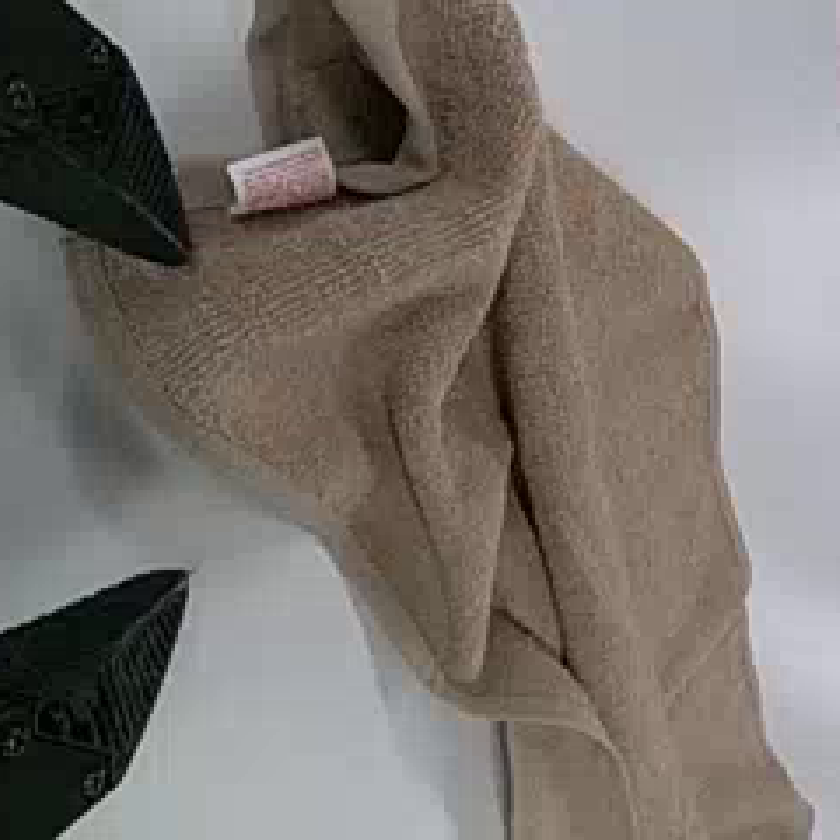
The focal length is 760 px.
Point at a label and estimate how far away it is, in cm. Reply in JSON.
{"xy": [285, 180], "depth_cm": 19.9}
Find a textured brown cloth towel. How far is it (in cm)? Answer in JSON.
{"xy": [418, 351], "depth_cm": 23.0}
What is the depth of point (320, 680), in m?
0.245
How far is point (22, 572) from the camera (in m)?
0.182
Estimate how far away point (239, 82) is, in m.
0.205
